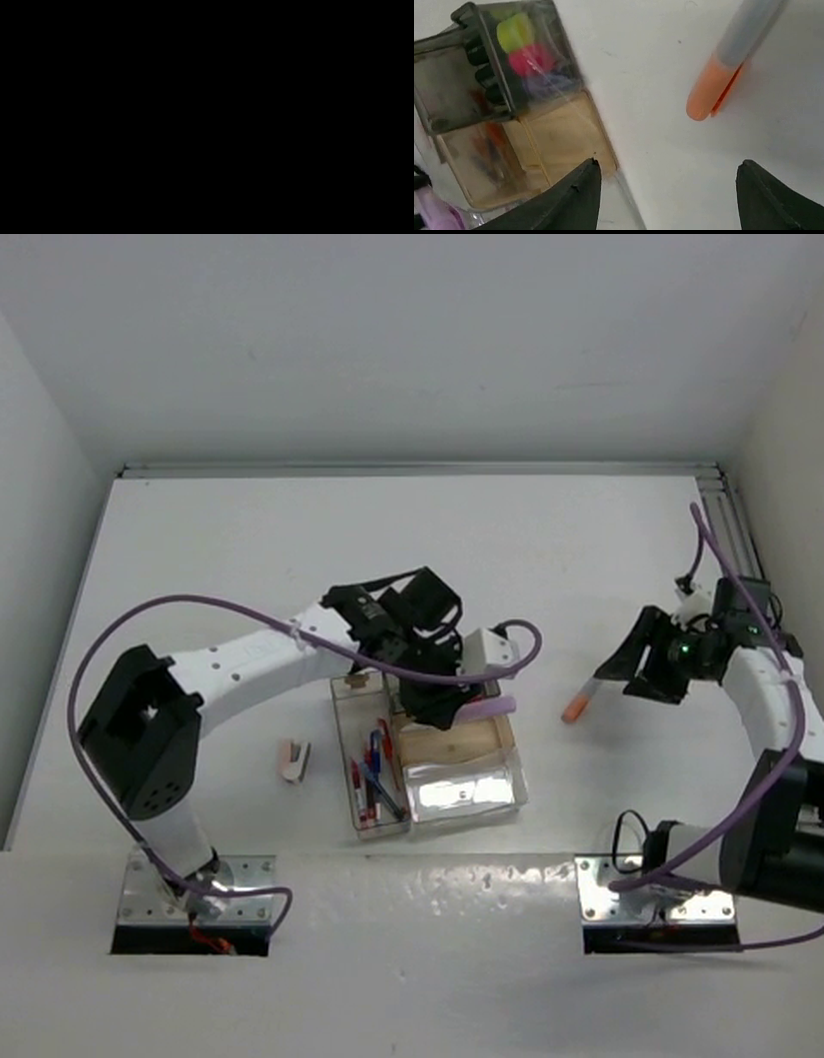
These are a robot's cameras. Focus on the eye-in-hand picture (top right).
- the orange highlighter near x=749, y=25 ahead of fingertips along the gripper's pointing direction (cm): 8
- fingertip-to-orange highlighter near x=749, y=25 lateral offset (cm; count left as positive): -4
